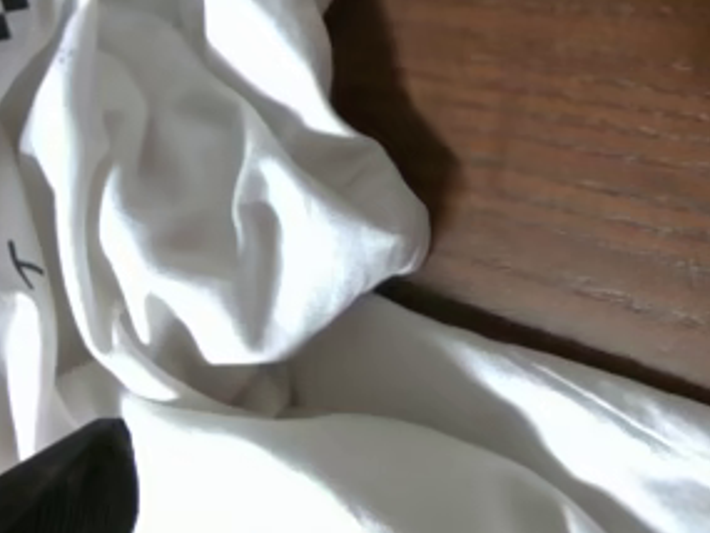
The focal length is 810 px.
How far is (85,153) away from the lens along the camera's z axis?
19.2 centimetres

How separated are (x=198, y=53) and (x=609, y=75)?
0.10 m

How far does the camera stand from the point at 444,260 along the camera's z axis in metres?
0.20

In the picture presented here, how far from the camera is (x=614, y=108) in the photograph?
17.4cm

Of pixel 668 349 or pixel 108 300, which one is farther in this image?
pixel 108 300

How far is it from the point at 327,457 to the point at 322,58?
93mm

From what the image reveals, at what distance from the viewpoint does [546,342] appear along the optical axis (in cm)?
19.0

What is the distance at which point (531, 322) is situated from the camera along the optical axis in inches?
7.52

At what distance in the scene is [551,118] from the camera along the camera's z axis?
7.15 inches

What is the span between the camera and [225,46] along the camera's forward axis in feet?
0.65

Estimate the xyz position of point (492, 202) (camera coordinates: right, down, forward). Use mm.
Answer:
(33, -15, 193)

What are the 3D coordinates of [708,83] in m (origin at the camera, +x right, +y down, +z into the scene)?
(0.076, -0.039, 0.162)

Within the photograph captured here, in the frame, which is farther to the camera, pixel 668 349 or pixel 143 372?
pixel 143 372

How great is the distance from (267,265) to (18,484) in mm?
107

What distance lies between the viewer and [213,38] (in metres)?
0.20

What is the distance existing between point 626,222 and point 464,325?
0.159ft

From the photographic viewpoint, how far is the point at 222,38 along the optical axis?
0.20 metres

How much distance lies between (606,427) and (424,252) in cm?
6.0

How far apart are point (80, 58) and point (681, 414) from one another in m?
0.16

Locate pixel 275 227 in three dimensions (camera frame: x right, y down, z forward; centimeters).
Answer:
(-1.7, -0.9, 18.8)
